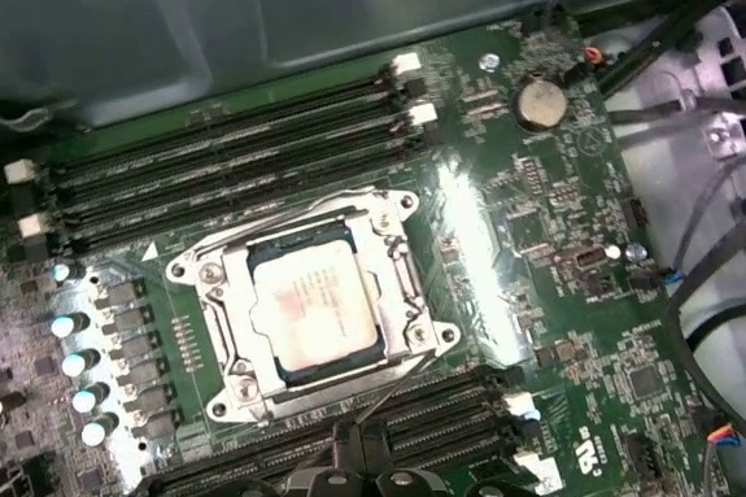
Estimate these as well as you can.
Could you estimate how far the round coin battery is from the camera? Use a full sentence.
From where the picture was taken, the round coin battery is about 8.3 inches away.
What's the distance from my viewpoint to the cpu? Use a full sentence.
The cpu appears at a camera distance of 7.7 inches.
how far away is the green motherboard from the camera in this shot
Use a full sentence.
In this image, the depth of the green motherboard is roughly 8.3 inches.
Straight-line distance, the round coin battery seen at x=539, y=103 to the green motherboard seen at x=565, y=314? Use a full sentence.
From the round coin battery to the green motherboard it is 3.4 inches.
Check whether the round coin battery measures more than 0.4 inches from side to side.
yes
